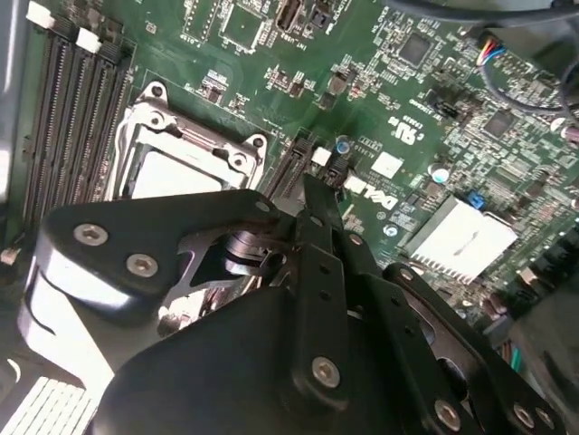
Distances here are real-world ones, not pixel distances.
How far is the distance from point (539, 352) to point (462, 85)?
5.90 inches

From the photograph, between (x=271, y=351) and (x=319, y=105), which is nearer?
(x=271, y=351)

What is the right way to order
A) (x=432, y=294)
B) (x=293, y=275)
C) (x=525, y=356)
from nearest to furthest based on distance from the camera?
(x=293, y=275)
(x=432, y=294)
(x=525, y=356)

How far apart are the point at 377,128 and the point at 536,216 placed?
0.360 feet

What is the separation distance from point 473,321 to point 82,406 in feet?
0.913

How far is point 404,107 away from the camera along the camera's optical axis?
0.178 meters

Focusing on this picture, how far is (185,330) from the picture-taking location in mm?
71

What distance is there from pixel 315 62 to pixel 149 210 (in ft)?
0.380

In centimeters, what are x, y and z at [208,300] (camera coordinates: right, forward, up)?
(-5.5, 24.8, -5.9)

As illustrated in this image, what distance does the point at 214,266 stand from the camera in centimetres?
11.0

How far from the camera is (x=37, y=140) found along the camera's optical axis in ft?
0.635

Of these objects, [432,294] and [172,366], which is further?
[432,294]

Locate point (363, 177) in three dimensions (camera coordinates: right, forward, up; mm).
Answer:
(41, 198, 21)

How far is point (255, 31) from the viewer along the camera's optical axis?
163mm

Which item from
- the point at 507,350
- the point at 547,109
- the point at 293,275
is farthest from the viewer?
the point at 507,350

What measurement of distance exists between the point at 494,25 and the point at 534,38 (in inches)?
0.86

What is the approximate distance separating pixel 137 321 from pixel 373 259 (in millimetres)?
82

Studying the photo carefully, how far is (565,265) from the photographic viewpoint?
20.6 centimetres

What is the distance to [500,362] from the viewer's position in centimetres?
9.8

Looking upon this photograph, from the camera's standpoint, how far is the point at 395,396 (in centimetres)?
7.2

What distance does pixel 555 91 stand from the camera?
17.0 centimetres

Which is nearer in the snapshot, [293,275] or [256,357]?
[256,357]

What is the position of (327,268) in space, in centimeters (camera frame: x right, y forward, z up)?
(1.1, 9.7, -1.5)
